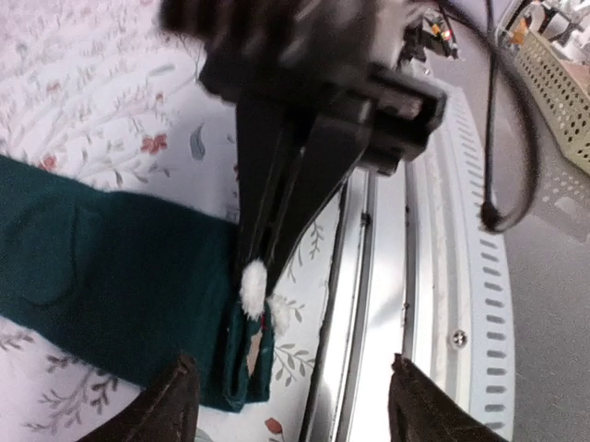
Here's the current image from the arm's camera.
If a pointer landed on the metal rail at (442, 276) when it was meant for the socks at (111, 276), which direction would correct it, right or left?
left

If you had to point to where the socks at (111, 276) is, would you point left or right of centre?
left

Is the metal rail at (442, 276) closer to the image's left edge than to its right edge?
no

